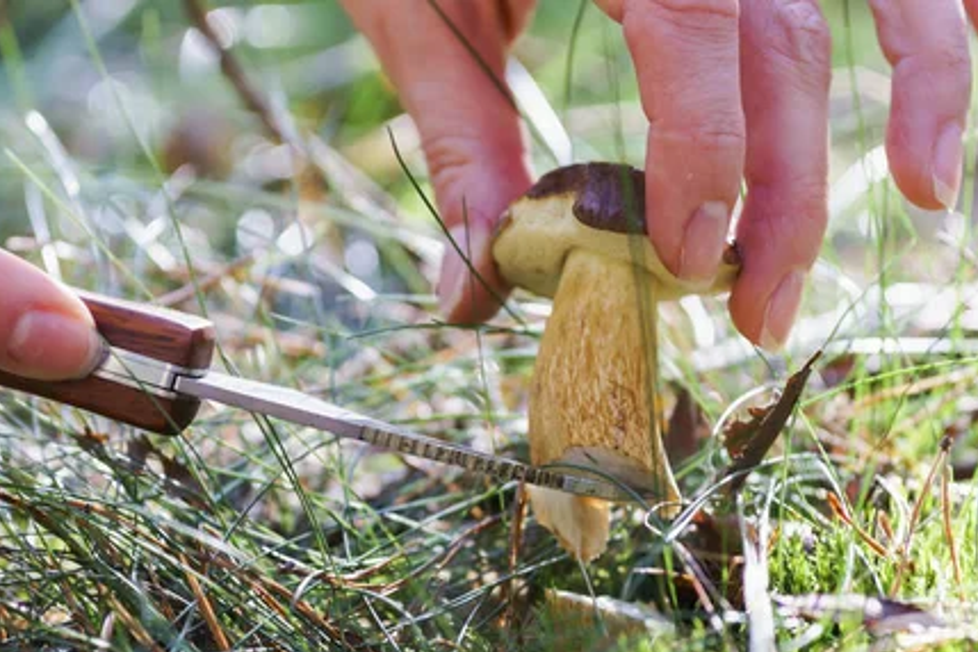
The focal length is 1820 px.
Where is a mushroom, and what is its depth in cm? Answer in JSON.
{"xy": [593, 340], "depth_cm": 39.7}
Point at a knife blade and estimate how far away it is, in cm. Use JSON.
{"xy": [388, 432], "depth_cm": 36.8}
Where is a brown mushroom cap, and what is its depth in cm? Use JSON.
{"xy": [587, 226], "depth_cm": 38.1}
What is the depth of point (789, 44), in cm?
41.2
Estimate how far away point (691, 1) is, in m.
0.386
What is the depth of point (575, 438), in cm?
39.6
